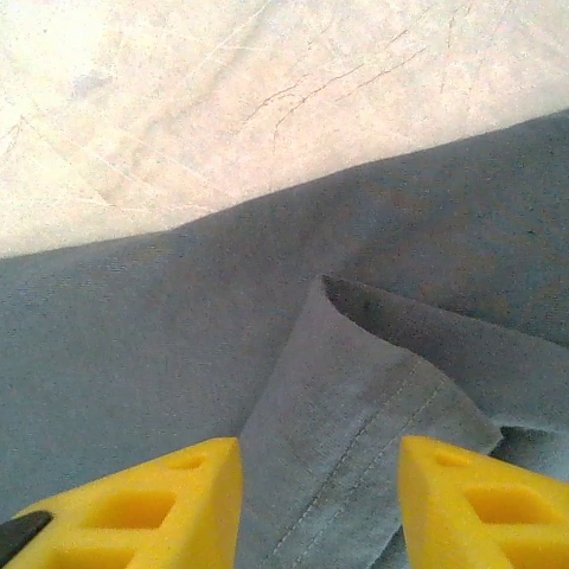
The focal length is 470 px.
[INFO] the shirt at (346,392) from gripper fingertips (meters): 0.030
